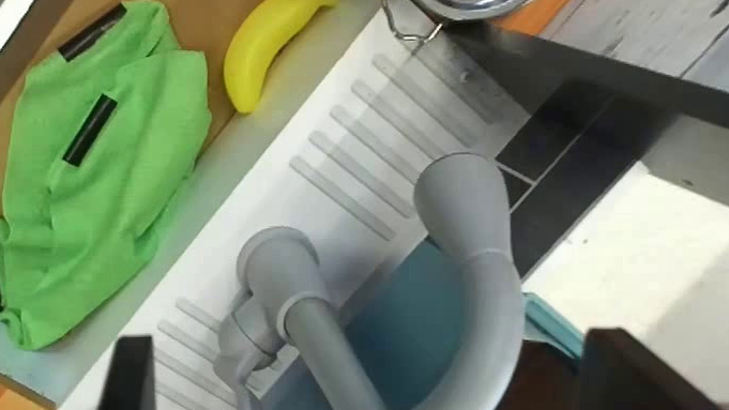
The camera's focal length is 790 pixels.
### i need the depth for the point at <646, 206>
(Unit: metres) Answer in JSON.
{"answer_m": 1.349}

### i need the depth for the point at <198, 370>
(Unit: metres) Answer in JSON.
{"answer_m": 0.490}

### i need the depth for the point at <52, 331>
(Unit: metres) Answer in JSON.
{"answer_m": 0.505}

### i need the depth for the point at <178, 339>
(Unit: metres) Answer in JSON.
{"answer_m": 0.479}

